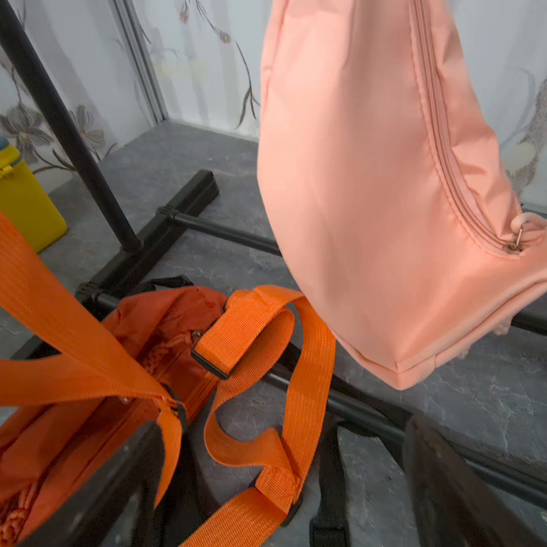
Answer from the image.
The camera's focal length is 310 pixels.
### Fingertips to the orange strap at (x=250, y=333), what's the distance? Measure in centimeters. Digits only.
17.7

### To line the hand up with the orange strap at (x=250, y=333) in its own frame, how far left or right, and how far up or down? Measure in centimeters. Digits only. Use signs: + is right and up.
[-2.5, -8.3]

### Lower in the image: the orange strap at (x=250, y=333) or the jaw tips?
the jaw tips

